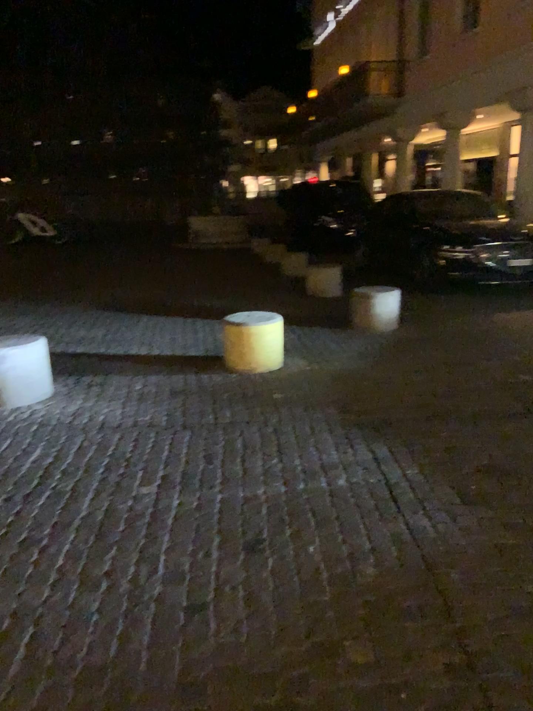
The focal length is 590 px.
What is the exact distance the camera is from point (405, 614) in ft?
6.63

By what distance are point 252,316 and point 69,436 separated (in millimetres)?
1927

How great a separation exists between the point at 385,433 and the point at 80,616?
2.10m

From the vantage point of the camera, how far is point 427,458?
10.5 ft

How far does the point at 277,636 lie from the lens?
1929mm

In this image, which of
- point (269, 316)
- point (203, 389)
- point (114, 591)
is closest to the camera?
point (114, 591)

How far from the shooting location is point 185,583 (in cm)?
219

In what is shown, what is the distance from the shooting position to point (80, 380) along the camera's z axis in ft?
15.3

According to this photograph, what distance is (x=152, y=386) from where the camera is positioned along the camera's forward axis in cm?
452

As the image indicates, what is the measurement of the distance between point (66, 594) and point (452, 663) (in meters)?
1.34

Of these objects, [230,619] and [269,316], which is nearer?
[230,619]

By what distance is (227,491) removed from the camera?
288 cm

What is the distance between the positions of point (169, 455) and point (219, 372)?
158 cm

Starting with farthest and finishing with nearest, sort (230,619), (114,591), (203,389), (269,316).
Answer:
(269,316), (203,389), (114,591), (230,619)

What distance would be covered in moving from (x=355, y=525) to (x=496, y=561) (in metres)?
0.58

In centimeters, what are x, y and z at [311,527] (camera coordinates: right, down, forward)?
(20, 78, 255)

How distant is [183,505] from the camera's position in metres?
2.75

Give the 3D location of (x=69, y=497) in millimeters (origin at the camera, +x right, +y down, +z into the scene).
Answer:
(-943, 719, 2838)

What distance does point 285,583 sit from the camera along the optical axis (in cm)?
219

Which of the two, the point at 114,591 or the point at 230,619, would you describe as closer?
the point at 230,619

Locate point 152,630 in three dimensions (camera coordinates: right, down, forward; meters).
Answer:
(-0.37, 0.94, 1.96)

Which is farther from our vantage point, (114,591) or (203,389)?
(203,389)

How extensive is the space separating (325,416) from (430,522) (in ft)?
4.57
